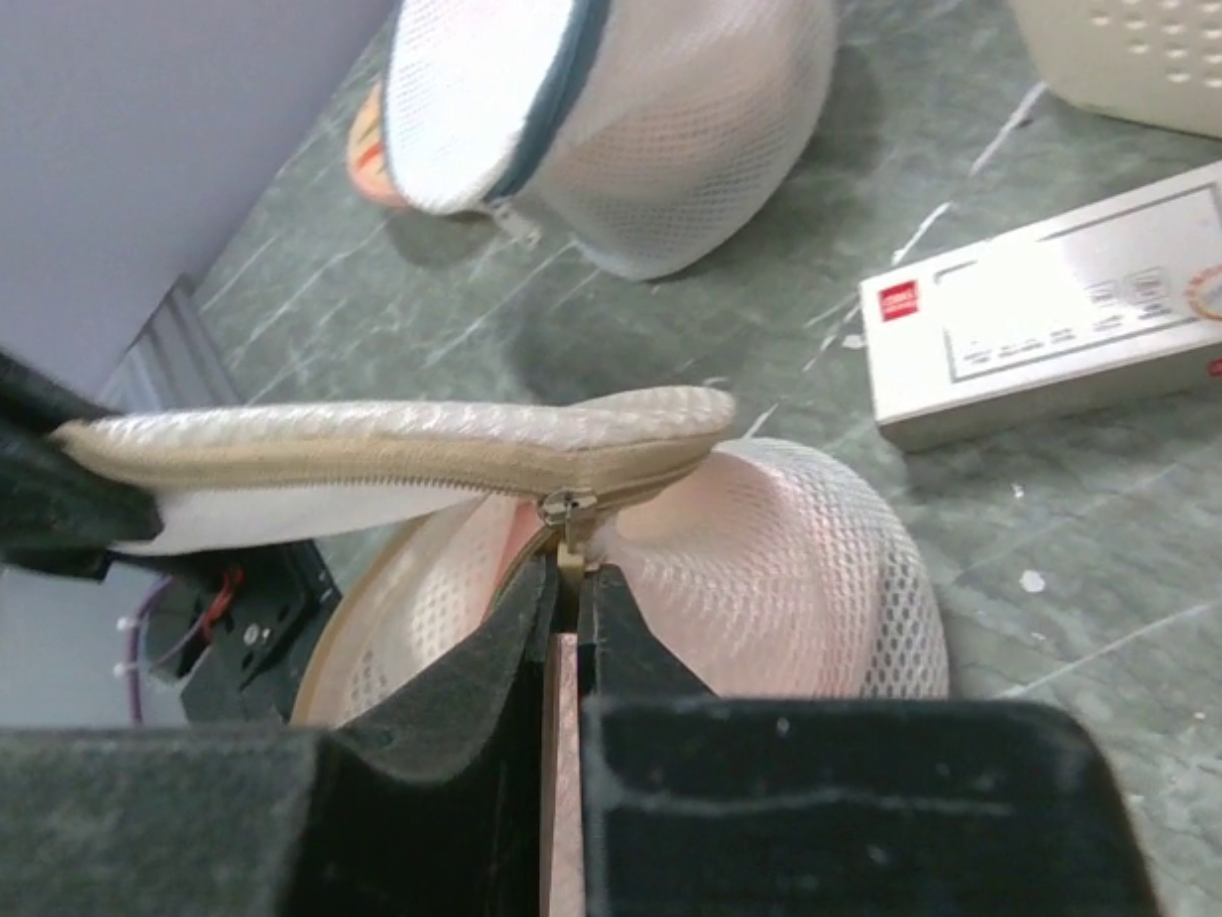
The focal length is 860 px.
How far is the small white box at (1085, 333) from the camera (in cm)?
26.3
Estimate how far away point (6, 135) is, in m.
0.585
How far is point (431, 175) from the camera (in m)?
0.342
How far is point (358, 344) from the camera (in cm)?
52.7
